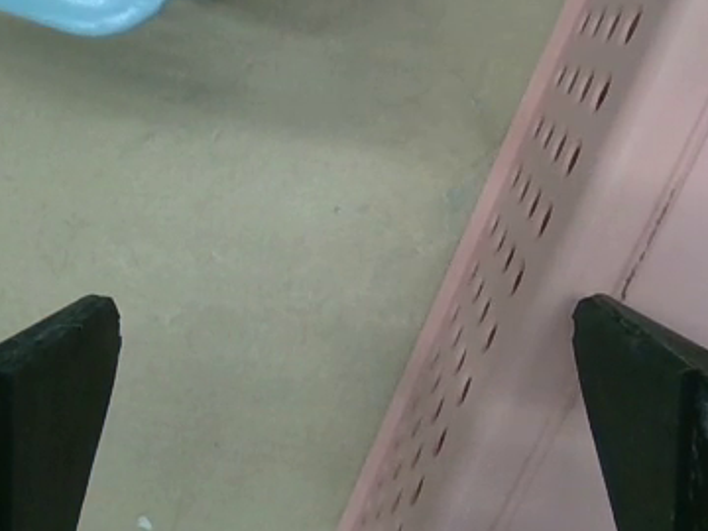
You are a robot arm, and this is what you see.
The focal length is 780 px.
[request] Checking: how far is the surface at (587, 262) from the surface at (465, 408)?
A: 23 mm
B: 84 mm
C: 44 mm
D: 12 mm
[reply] C: 44 mm
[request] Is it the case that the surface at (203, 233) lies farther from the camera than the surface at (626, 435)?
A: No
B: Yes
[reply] B: Yes
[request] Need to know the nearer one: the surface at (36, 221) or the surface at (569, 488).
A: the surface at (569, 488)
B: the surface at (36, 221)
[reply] A: the surface at (569, 488)
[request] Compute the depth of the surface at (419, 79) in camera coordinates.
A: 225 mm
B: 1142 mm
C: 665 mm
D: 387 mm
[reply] A: 225 mm
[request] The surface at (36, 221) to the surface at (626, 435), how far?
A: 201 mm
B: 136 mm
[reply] A: 201 mm
